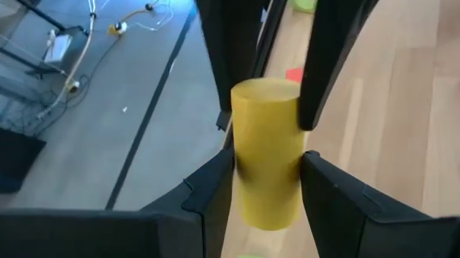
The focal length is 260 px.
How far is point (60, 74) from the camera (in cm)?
259.7
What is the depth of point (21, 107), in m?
2.554
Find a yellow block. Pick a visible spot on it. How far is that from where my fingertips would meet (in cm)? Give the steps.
Where the fingertips would meet: pixel (267, 162), depth ~ 11.0 cm
Yellow block: pixel (268, 134), depth ~ 9.6 cm
Forward = object depth - fingertip depth = 9.6 - 11.0 = -1.4 cm
Right of the fingertips ~ -0.1 cm
Down from the fingertips ~ -1.3 cm
Straight-line distance = sqrt(forward**2 + right**2 + down**2) = sqrt((-1.4)**2 + (-0.1)**2 + (-1.3)**2) = 1.9 cm
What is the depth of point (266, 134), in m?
0.096
